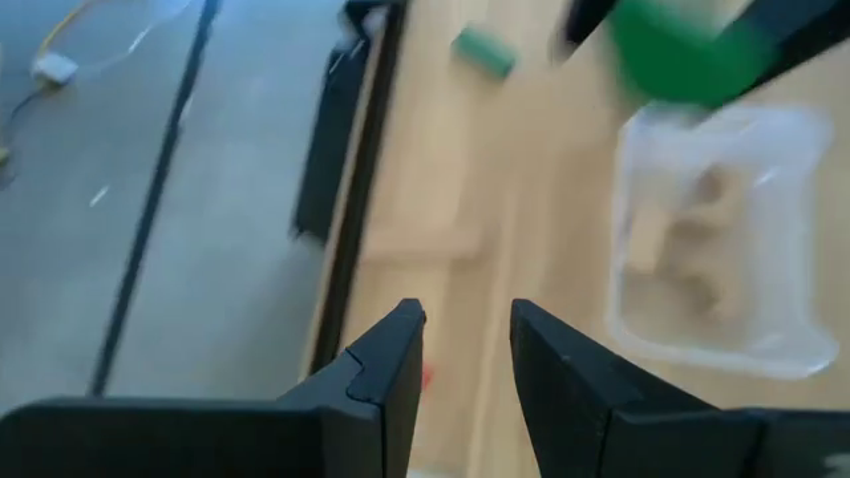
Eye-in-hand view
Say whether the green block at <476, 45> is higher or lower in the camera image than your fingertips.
higher
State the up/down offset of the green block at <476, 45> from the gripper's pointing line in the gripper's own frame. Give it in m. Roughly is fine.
up 0.10m
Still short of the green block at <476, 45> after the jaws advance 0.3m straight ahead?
yes
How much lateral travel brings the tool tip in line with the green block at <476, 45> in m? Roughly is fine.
right 0.04m
